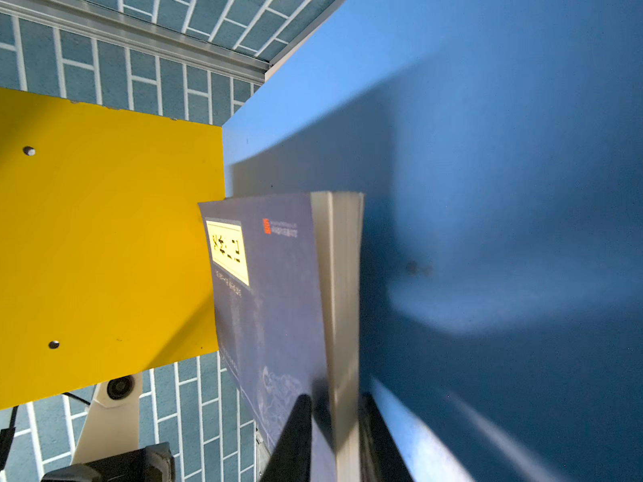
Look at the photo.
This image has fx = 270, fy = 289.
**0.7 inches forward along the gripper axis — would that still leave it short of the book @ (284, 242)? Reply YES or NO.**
YES

